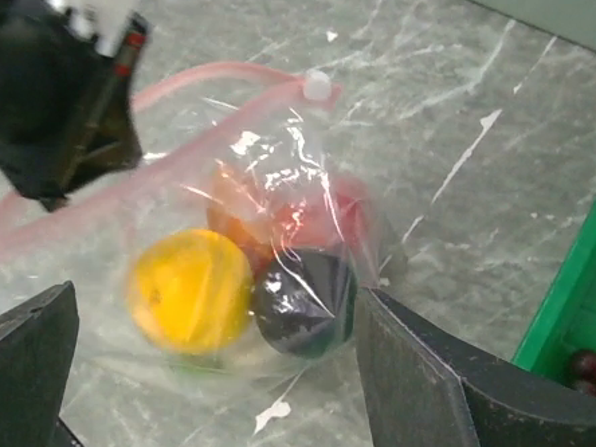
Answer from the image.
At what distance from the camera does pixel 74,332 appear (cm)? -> 14.5
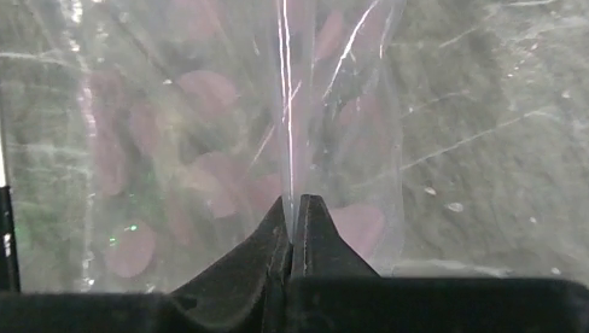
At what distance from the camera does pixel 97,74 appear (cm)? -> 27.5
